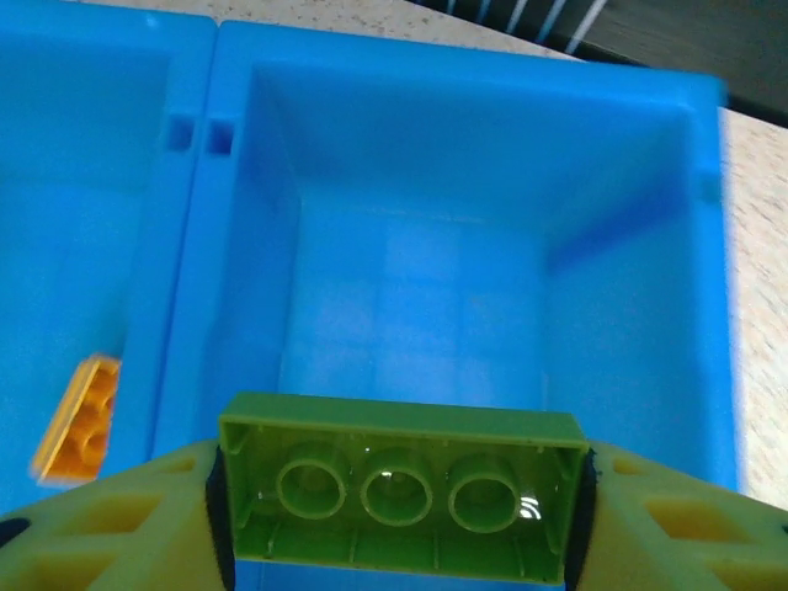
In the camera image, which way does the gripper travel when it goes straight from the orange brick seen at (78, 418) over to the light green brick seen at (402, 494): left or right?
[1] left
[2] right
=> 2
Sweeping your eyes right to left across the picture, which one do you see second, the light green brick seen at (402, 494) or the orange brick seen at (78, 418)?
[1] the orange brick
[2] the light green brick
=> 1
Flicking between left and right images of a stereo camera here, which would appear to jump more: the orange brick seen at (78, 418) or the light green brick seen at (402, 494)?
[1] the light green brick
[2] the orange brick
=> 1
